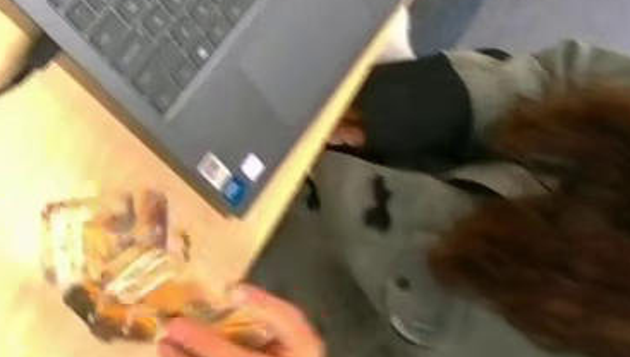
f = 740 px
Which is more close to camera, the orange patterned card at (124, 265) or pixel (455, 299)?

The orange patterned card at (124, 265)

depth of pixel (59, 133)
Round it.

Approx. 51 cm

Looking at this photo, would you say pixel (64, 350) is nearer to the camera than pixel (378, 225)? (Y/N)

Y

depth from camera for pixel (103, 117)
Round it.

Approx. 53 cm

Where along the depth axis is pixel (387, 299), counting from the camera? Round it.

Approx. 75 cm

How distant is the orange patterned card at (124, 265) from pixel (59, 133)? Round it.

Approx. 11 cm

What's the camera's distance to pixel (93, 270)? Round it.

Approx. 55 cm

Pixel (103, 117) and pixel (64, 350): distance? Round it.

Approx. 17 cm

